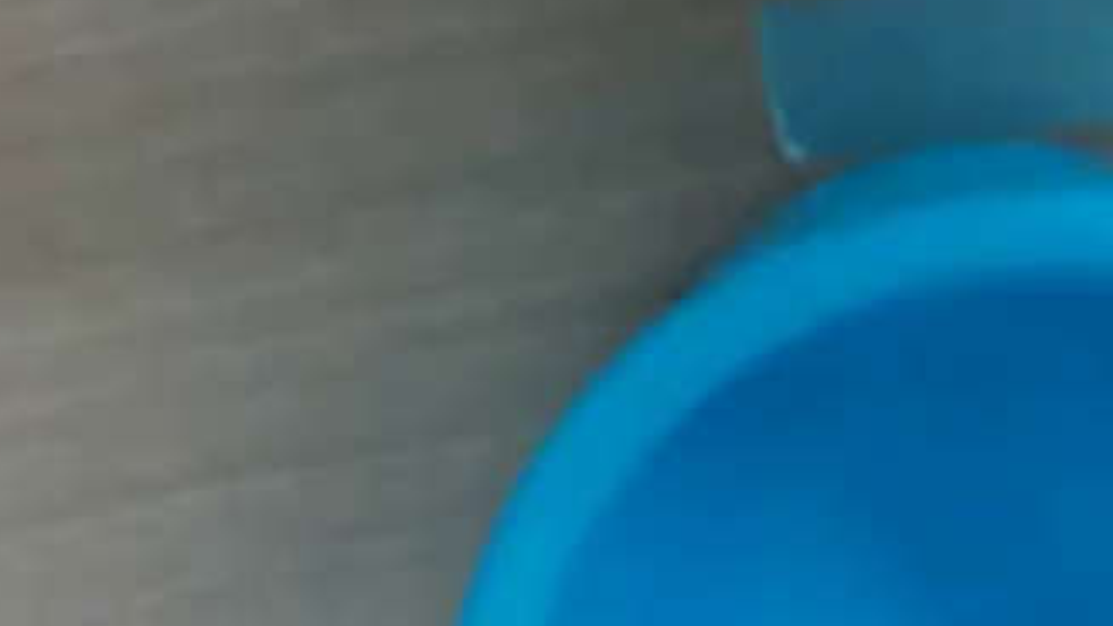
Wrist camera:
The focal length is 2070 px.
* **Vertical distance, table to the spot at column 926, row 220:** 2.9 in.
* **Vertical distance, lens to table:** 9.2 in.
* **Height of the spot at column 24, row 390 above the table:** 0.0 in.
